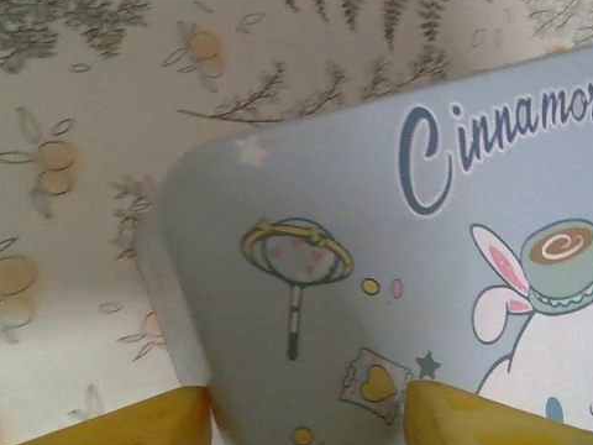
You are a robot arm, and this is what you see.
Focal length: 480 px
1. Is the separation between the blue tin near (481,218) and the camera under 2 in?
No.
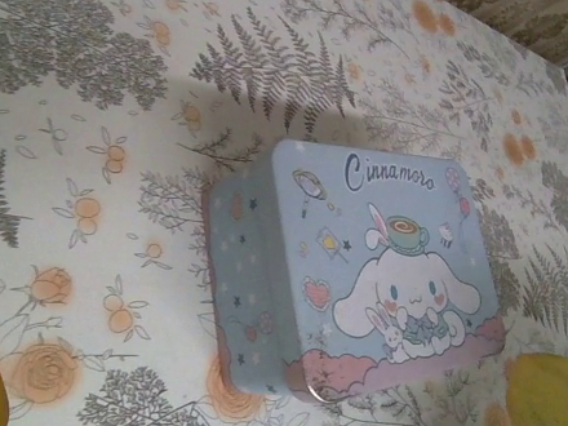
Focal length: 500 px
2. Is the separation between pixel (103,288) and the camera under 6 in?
No.
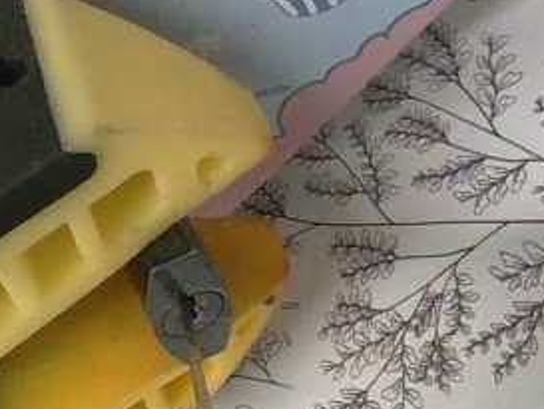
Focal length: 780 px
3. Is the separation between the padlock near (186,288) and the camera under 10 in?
Yes.
